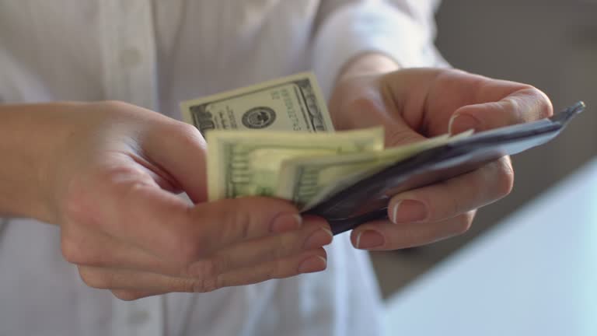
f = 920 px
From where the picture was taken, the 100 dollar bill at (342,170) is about 47 centimeters away.
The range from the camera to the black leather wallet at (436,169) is 48 centimeters.
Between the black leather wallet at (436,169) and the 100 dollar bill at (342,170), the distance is 5 centimeters.
